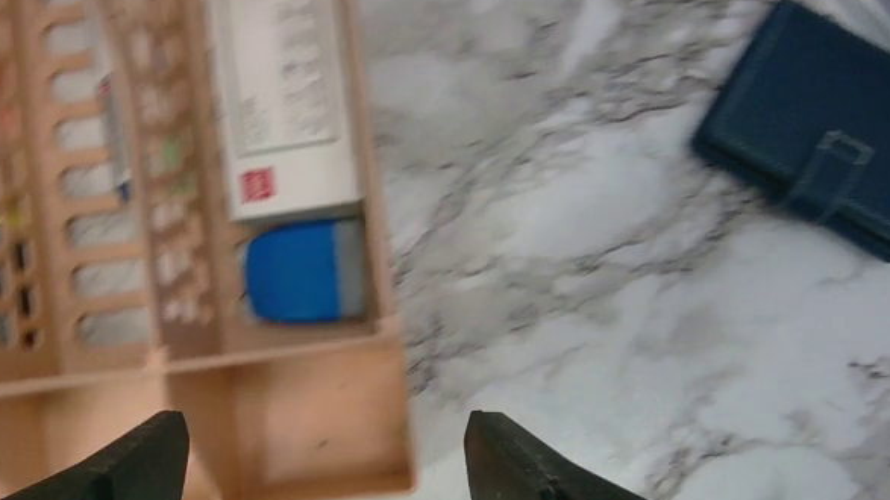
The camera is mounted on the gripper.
whats the distance gripper tips -> the card holder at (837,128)
26.5 cm.

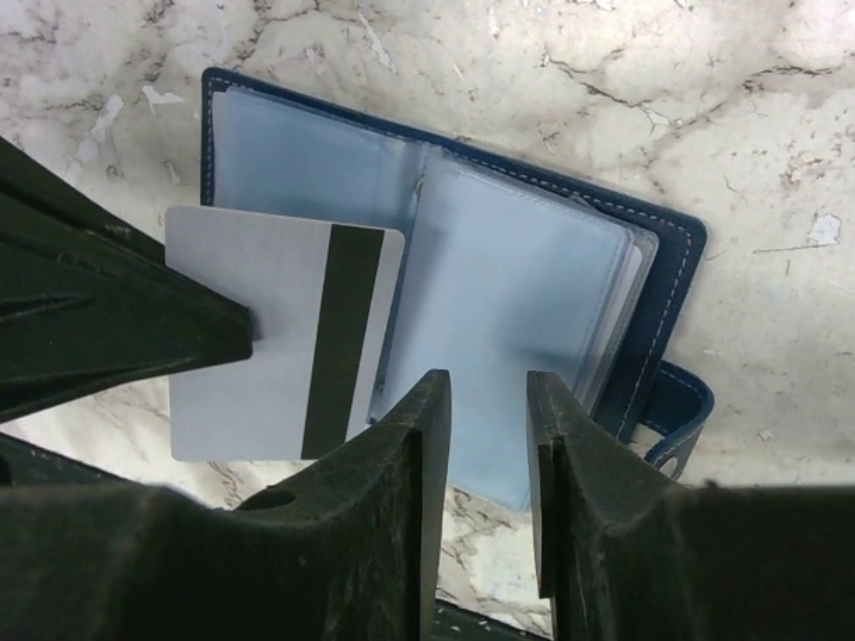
whats the distance gripper tips -> the grey credit card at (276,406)
6.6 cm.

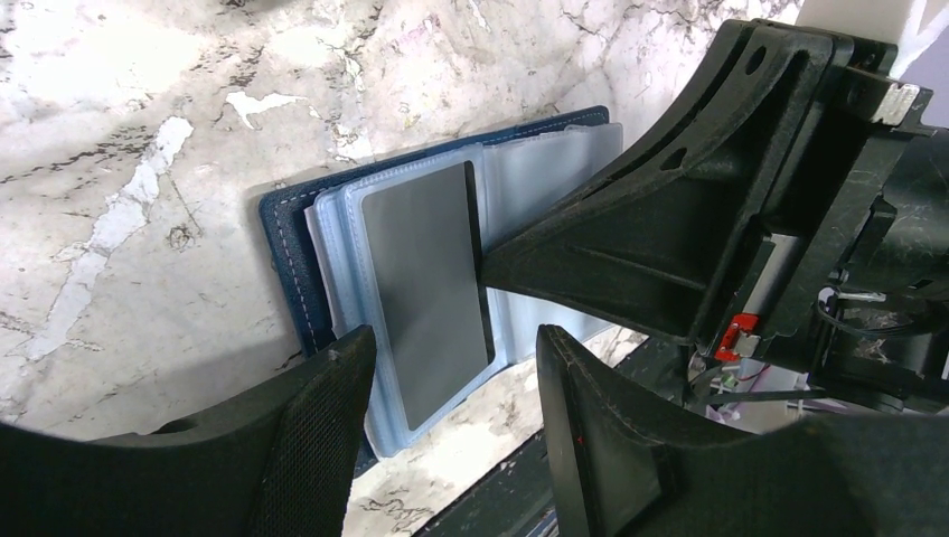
whats the distance gripper tips -> the grey credit card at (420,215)
4.2 cm.

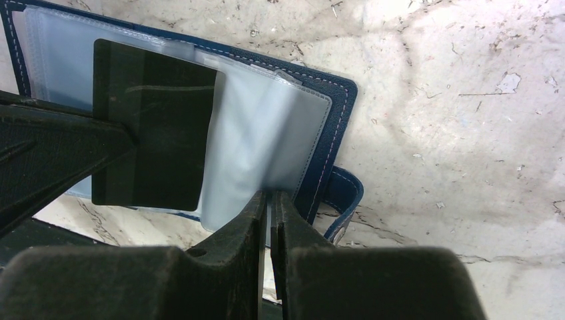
whats the distance gripper tips -> the grey credit card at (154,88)
7.6 cm.

